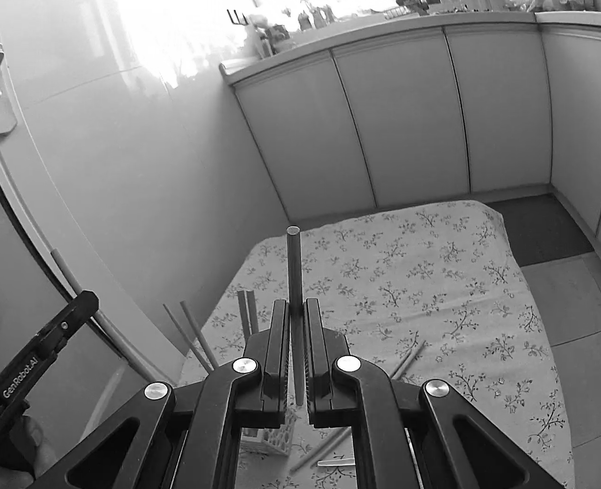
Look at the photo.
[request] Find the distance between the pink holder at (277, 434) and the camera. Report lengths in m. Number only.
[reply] 0.298
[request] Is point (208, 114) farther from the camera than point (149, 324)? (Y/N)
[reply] Y
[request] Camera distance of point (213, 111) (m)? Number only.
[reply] 0.853
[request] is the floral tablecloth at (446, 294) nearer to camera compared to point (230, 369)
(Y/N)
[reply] N
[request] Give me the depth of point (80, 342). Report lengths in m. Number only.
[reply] 0.316
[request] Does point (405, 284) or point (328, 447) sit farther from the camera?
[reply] point (405, 284)
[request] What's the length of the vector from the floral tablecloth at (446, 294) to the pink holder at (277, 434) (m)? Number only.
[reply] 0.340
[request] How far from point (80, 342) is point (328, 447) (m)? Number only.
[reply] 0.381
